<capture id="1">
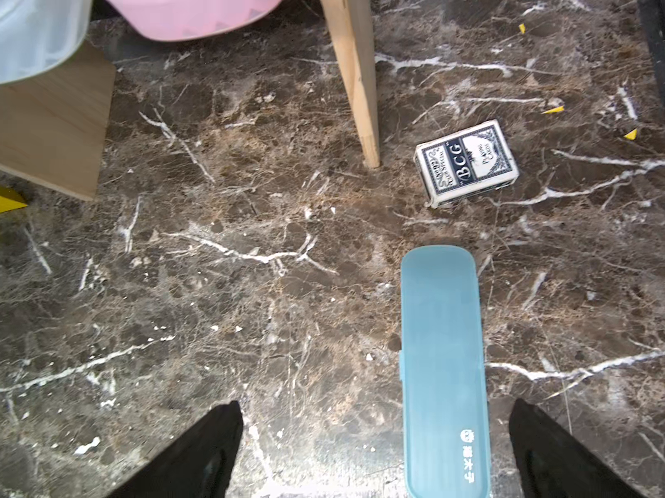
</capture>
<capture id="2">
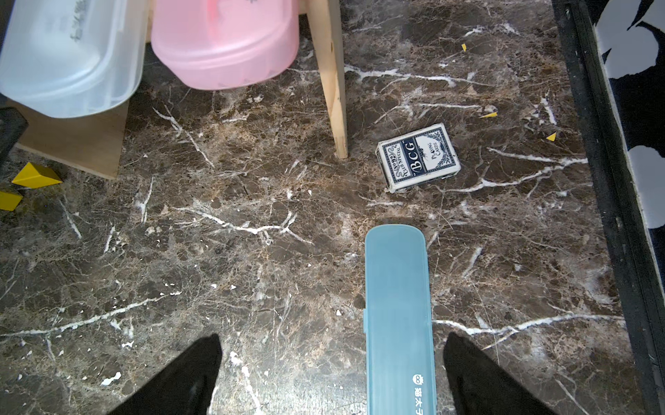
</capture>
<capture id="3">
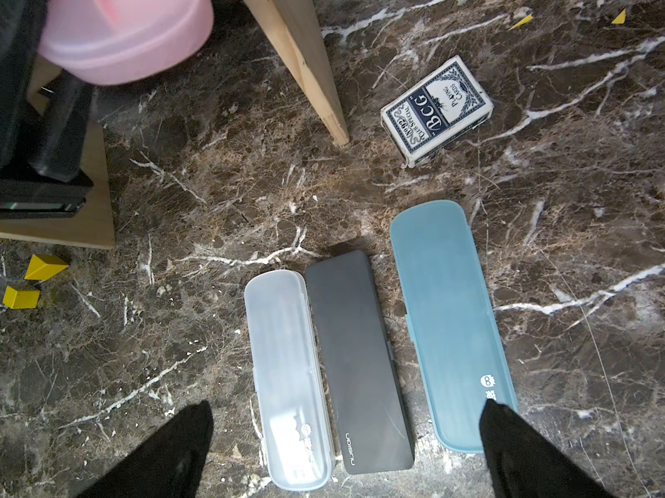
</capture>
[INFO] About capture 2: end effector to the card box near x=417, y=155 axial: 244 millimeters
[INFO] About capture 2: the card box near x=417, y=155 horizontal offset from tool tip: right by 114 millimeters
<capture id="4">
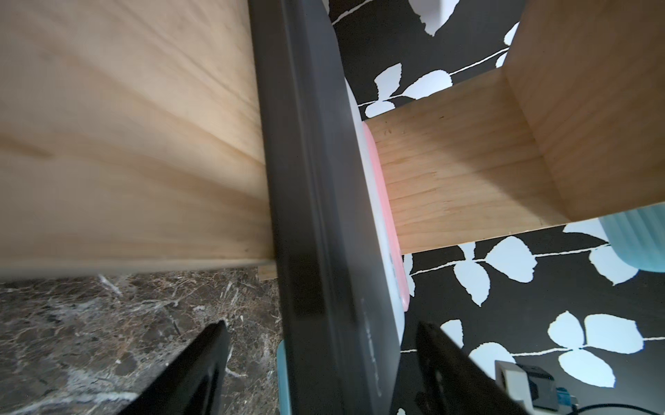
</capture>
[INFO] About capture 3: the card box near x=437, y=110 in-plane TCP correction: right by 93 millimeters, up by 85 millimeters
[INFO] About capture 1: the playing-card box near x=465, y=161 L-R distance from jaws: right by 97 millimeters
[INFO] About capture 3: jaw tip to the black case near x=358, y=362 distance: 191 millimeters
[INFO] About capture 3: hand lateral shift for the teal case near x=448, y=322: right by 99 millimeters
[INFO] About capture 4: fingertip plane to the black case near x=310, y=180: 7 millimeters
